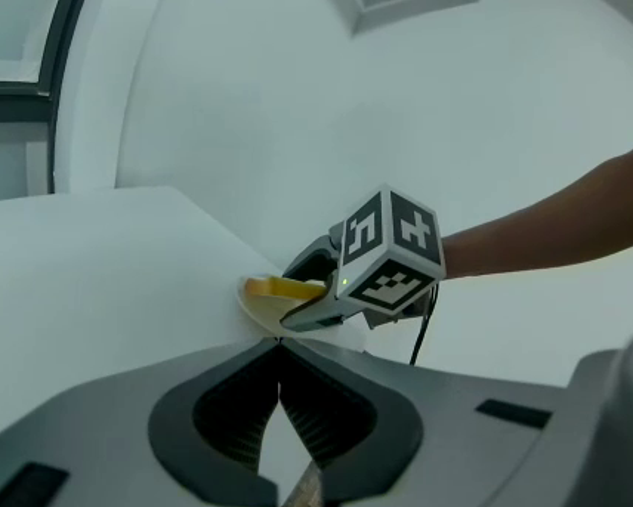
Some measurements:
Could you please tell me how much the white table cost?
Can't tell from the photo.

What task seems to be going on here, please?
Someone seems to be using a hand-held gripper to pick up or place an item at the table's edge.

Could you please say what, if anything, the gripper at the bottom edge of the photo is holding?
Nothing that can be seen.

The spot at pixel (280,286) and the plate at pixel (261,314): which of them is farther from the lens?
plate

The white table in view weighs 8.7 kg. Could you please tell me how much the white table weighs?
The white table weighs 8.7 kg.

